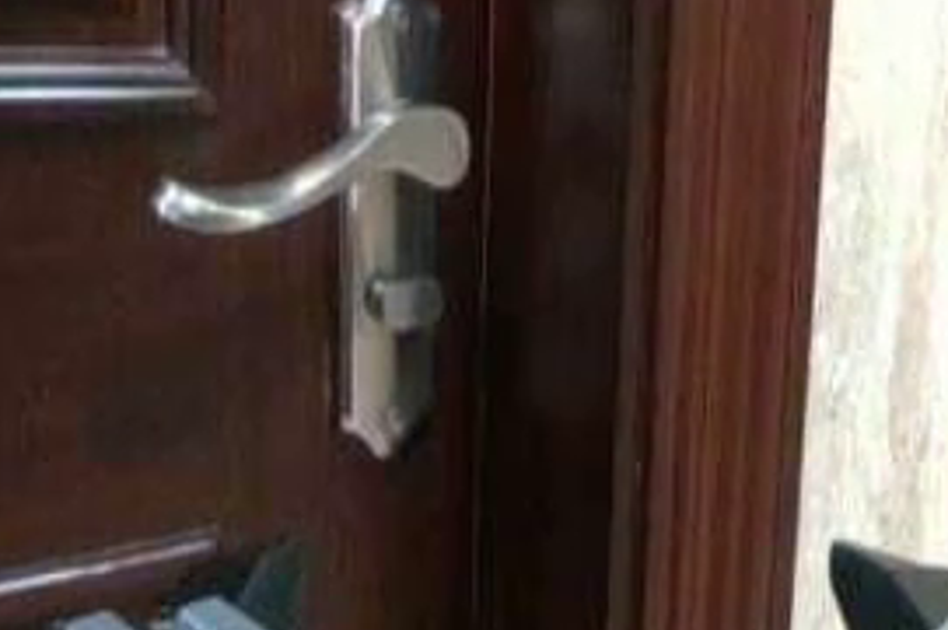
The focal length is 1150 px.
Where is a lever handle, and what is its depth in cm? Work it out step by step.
Location: (421, 145)
Edges: (154, 205), (468, 136)
Apparent span = √((468 − 154)² + (205 − 136)²) = 321 px
Real span ≈ 11.4 cm
Depth = focal length × real span ÷ apparent span = 1150 × 11.4 ÷ 321 = 40.8 cm
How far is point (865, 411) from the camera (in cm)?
47.7
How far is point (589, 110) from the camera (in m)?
0.43
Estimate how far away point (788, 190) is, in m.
0.42
